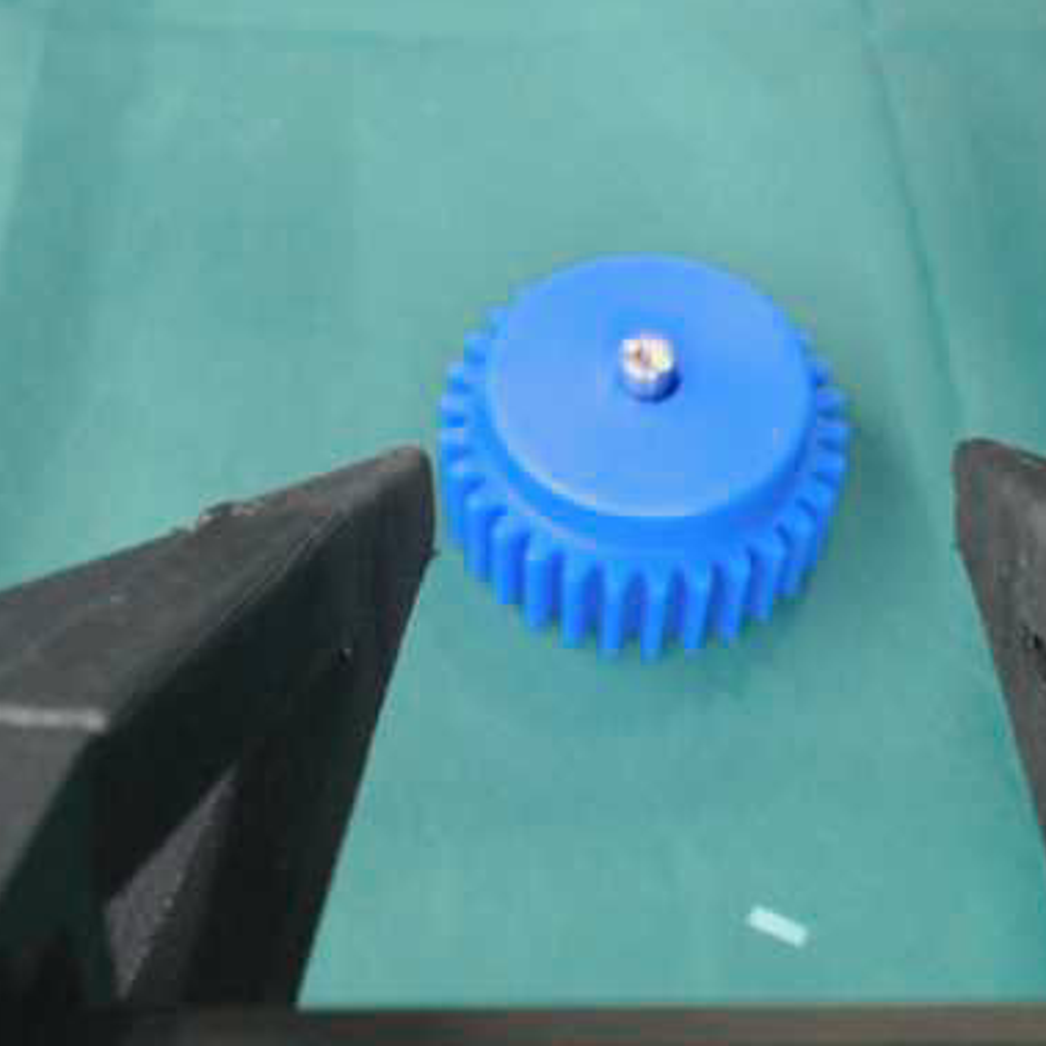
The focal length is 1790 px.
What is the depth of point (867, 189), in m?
0.492
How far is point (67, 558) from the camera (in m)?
0.397
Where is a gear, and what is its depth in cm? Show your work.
Position in the image: (641, 451)
Edge pixels: (643, 255), (643, 652)
Size in pixels = 652 - 255 = 397 px
Actual size: about 9.4 cm
Distance from the camera = focal length * actual size / size in pixels = 1790 * 9.4 / 397 = 42.4 cm
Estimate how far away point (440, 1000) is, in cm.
34.8
